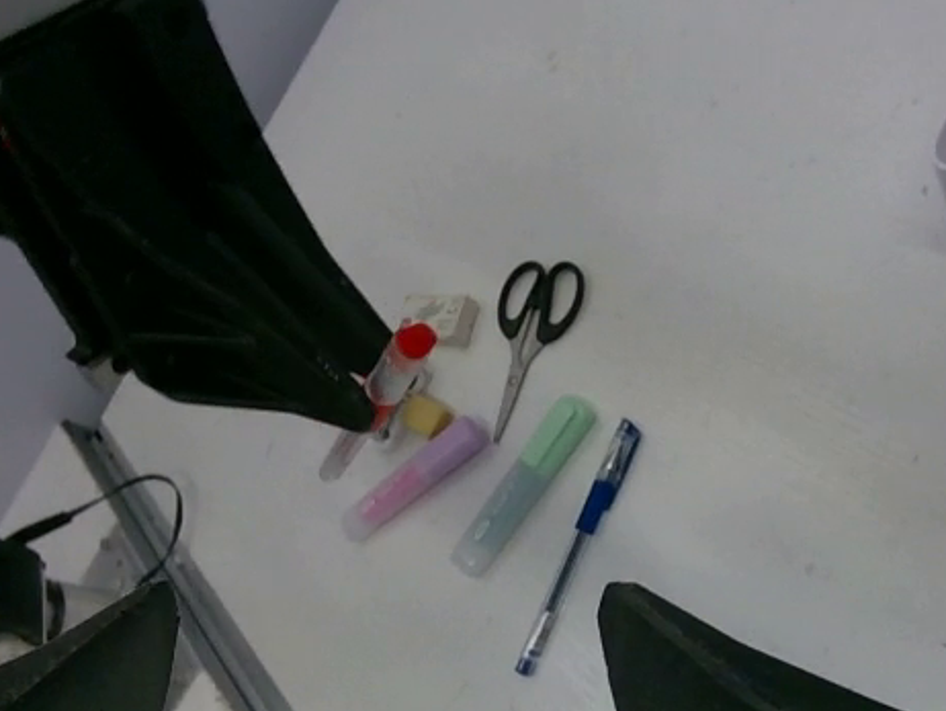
### Should a hand pushing the scissors toward the gripper rest on its left side, camera's view?
no

### Would shifting the gripper to the right, as the camera sees it, shrink its sideways misalignment with the scissors?
yes

